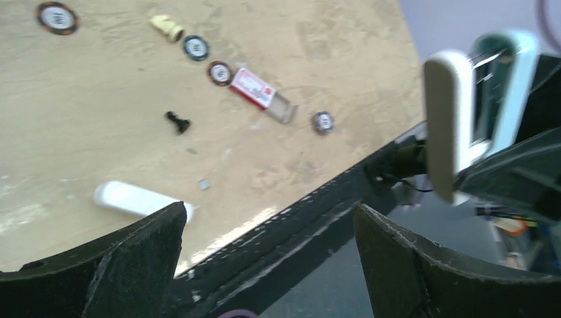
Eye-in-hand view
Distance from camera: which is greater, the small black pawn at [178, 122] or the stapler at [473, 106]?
The small black pawn.
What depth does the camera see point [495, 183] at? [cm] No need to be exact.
About 17cm.
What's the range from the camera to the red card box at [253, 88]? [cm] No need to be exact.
About 45cm.
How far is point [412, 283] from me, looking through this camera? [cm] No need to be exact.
About 8cm.
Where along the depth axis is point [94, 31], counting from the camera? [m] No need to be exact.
About 0.35m.
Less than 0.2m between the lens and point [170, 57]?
No.
